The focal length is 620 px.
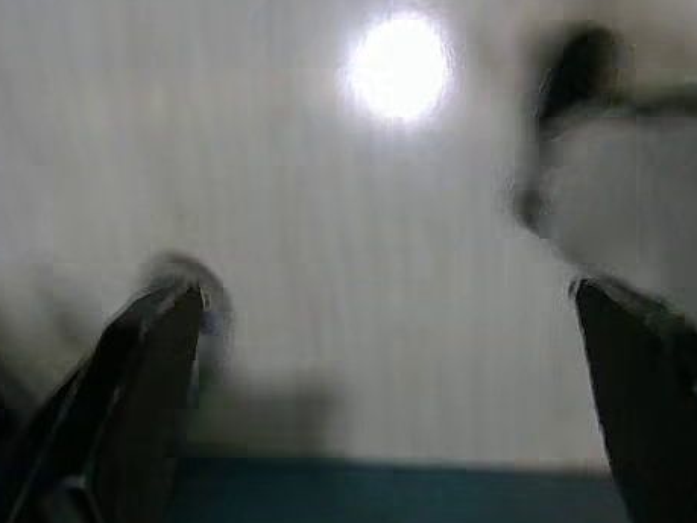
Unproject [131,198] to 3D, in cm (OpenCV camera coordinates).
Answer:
(-22.4, -6.5, 63.5)

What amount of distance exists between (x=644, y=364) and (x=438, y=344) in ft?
1.98

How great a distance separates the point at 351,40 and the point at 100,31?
24.0 cm

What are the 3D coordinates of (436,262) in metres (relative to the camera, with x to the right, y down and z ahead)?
(0.090, 0.000, 0.634)

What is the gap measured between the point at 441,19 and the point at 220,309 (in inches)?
14.88

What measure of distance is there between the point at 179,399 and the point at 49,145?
613 mm

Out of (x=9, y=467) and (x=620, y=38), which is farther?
(x=620, y=38)

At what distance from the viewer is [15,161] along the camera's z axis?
0.64 metres

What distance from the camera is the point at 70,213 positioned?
2.134ft

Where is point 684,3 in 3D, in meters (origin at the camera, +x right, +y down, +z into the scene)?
(0.288, -0.221, 0.518)

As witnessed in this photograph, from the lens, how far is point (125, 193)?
0.63m

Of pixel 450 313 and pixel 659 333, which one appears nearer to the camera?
pixel 659 333

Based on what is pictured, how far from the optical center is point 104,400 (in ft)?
0.24

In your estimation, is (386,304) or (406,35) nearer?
(406,35)

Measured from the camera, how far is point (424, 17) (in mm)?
549

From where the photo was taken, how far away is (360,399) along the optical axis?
0.72 m

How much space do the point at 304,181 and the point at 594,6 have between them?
30.7 cm

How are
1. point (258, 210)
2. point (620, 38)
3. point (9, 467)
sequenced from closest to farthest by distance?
point (9, 467) < point (620, 38) < point (258, 210)

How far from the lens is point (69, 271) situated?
678 mm

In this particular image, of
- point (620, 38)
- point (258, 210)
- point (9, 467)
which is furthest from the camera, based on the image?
point (258, 210)

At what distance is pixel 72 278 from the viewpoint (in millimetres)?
681

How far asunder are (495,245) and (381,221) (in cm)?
11.8

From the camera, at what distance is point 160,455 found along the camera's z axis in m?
0.09
